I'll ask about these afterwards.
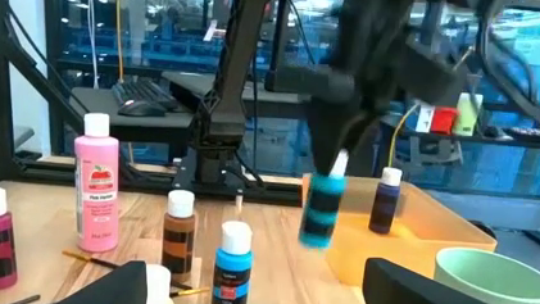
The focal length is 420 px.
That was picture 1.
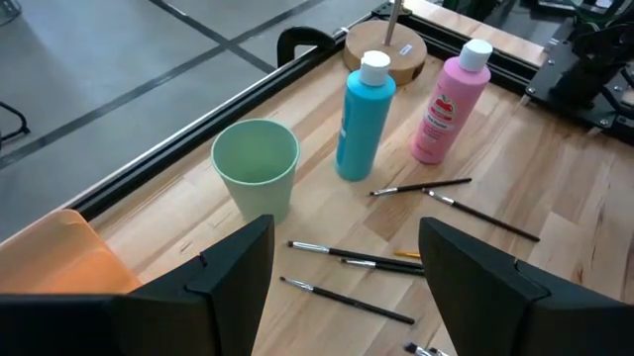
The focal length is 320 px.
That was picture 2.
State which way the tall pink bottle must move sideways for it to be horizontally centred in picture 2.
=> left
